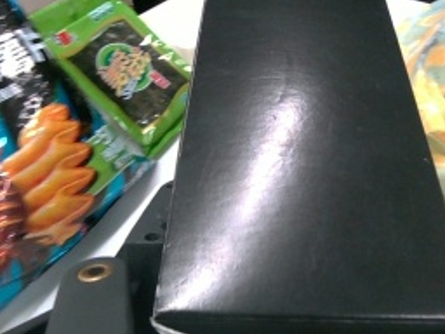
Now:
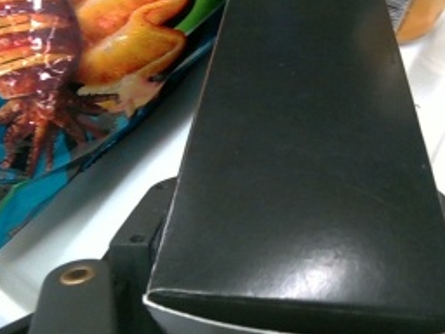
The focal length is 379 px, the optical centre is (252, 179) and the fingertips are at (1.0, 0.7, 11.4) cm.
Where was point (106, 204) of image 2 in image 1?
[48, 300]
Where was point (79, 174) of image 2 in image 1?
[30, 283]
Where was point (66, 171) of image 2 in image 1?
[21, 280]
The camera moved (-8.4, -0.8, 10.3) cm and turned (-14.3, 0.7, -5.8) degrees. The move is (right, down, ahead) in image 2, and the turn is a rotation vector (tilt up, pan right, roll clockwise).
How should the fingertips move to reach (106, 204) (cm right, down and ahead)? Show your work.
In image 1: (48, 300)
Lens distortion: too large to triangulate
Estimated depth ≈ 15.5 cm
Right of the camera = (x − centre x) × depth ÷ focal length = (106 − 252) × 15.5 ÷ 379 = -6.0 cm
Down from the camera = (y − centre y) × depth ÷ focal length = (204 − 179) × 15.5 ÷ 379 = 1.0 cm
From the fingertips = (right, down, depth) − fingertips = (-6.0, 1.0, 15.5) − (1.0, 0.7, 11.4) = (-7.0, 0.3, 4.1) cm
Would closing now pinch that exact spot? no
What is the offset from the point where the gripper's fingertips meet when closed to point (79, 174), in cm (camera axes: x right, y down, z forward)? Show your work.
In image 1: (30, 283)
Lens distortion: small
Corrected for the turn = (30, 283) rotated by (14.3, -0.7, 5.8) degrees = (26, 164)
Parallax in x = 26 − 79 = -53 px
Pixels from centre = 26 − 252 = -226 px
Depth = (focal length × move right − pixels from centre × move ahead) ÷ parallax = (379 × (-8.4) − (-226) × 10.3) ÷ (-53) = (-3183.6 − (-2327.8)) ÷ (-53) = -855.8 ÷ (-53) = 16.1 cm
Right of the camera = (x − centre x) × depth ÷ focal length = (79 − 252) × 16.1 ÷ 379 = -7.3 cm
Down from the camera = (y − centre y) × depth ÷ focal length = (174 − 179) × 16.1 ÷ 379 = -0.2 cm
From the fingertips = (right, down, depth) − fingertips = (-7.3, -0.2, 16.1) − (1.0, 0.7, 11.4) = (-8.3, -0.9, 4.7) cm
Would closing now pinch that exact spot? no
